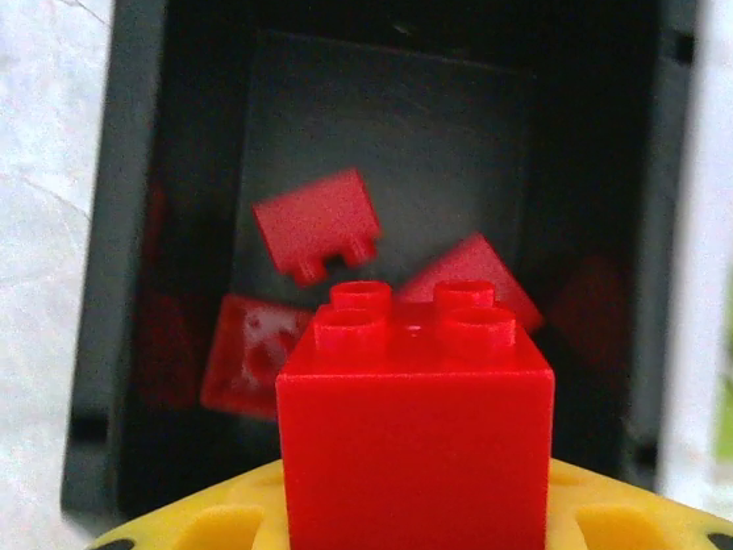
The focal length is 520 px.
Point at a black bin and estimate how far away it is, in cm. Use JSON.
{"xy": [507, 104], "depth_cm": 18.3}
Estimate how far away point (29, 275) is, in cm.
16.5
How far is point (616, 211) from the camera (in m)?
0.120
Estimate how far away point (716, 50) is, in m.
0.112
